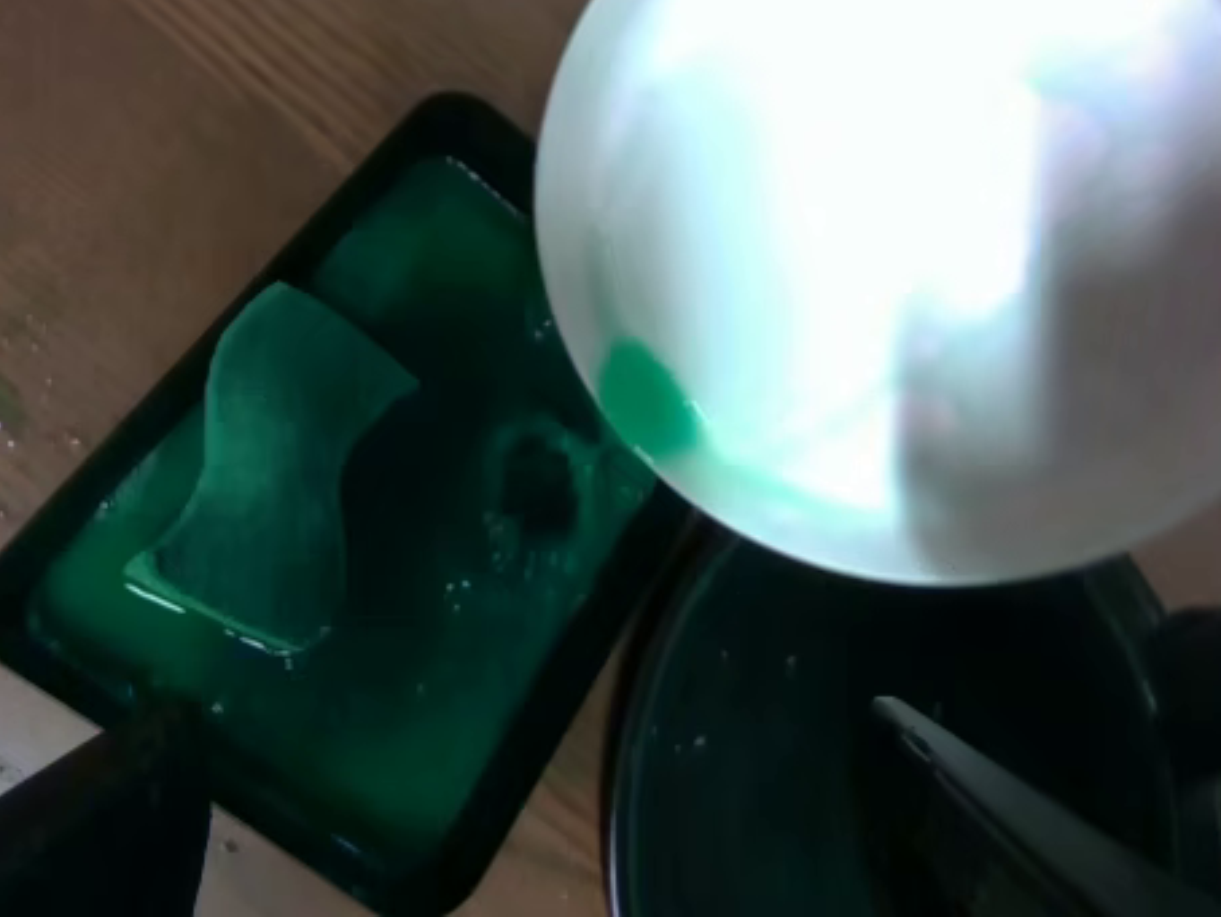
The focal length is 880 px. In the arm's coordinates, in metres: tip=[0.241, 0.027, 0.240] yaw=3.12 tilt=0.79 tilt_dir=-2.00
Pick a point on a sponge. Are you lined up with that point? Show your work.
Sponge: at (246, 563)
Going straight down, the gripper lands at: (268, 681)
Offset right in the picture ≈ -0.014 m
Offset up in the picture ≈ 0.039 m
Picture right, in the arm's axes = (cos(yaw), sin(yaw)) = (cos(3.12), sin(3.12)) = (-1.000, 0.022)
Picture up, in the arm's axes = (-sin(yaw), cos(yaw)) = (-0.022, -1.000)
Move = offset right × picture right + offset up × picture up = -0.014 × (-1.000, 0.022) + 0.039 × (-0.022, -1.000) = (0.013, -0.039) m
Target = tip + move = (0.241, 0.027) + (0.013, -0.039) = (0.254, -0.012) m
Length of the move = √(0.013² + (-0.039)²) = 0.041 m
Lined up (within 0.02 m)? 0.041 ≥ 0.02, so no
